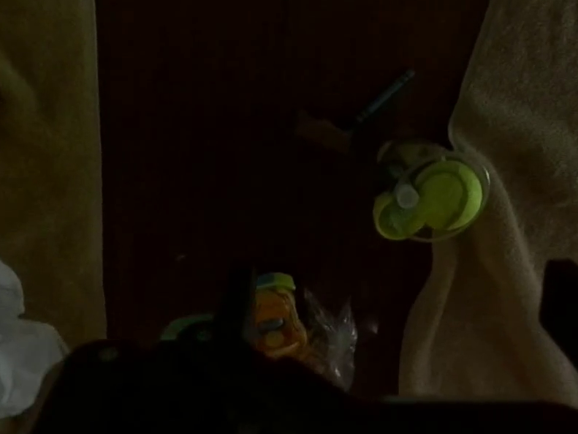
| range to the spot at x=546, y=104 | 57.0 cm |
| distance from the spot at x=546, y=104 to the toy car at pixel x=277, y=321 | 37.7 cm |
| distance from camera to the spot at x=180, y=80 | 49.8 cm |
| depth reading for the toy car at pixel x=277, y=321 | 60.3 cm |
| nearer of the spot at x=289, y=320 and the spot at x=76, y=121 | the spot at x=76, y=121 |
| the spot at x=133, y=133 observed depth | 51.6 cm |
